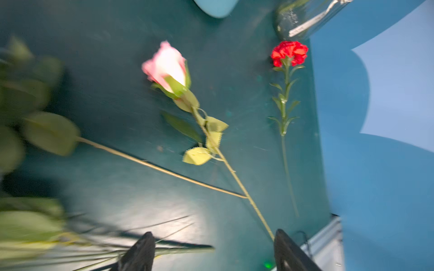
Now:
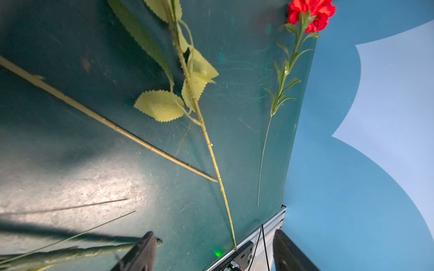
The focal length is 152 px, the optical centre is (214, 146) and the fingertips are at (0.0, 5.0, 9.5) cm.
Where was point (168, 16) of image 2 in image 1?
[191, 109]
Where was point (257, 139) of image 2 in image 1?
[276, 157]
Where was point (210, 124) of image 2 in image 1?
[231, 158]
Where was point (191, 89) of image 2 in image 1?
[212, 141]
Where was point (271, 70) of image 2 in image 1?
[271, 103]
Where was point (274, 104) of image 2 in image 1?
[282, 126]
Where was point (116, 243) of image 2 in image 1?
[186, 247]
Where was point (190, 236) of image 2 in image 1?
[235, 245]
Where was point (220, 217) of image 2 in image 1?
[259, 229]
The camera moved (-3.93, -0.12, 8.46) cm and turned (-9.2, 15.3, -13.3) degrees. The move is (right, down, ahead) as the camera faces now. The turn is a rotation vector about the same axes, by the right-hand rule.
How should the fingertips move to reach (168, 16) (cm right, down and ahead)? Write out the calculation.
In image 1: (191, 109)
Lens distortion: small
Corrected for the turn = (191, 109) rotated by (9.2, -15.3, 13.3) degrees = (158, 68)
Disparity in y = 68 − 16 = 52 px
Pixels from centre = 68 − 146 = -78 px
Depth = (focal length × move down − pixels from centre × move ahead) ÷ disparity = (152 × (-0.12) − (-78) × 8.46) ÷ 52 = (-18.24 − (-659.88)) ÷ 52 = 641.64 ÷ 52 = 12.3 cm
Right of the camera ≈ -3.7 cm
Down from the camera ≈ -9.9 cm
Offset = (right, down, depth) − fingertips = (-3.7, -9.9, 12.3) − (0.0, 5.0, 9.5) = (-3.7, -14.9, 2.8) cm
Is that point where the fingertips would close? no
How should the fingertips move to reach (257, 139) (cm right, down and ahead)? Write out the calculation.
In image 1: (276, 157)
Lens distortion: small
Corrected for the turn = (276, 157) rotated by (9.2, -15.3, 13.3) degrees = (231, 141)
Disparity in x = 231 − 257 = -26 px
Pixels from centre = 231 − 214 = 17 px
Depth = (focal length × move right − pixels from centre × move ahead) ÷ disparity = (152 × (-3.93) − 17 × 8.46) ÷ (-26) = (-597.36 − 143.82) ÷ (-26) = -741.18 ÷ (-26) = 28.5 cm
Right of the camera = (x − centre x) × depth ÷ focal length = (257 − 214) × 28.5 ÷ 152 = 8.1 cm
Down from the camera = (y − centre y) × depth ÷ focal length = (139 − 146) × 28.5 ÷ 152 = -1.3 cm
Offset = (right, down, depth) − fingertips = (8.1, -1.3, 28.5) − (0.0, 5.0, 9.5) = (8.1, -6.3, 19.0) cm
Is that point where the fingertips would close? no
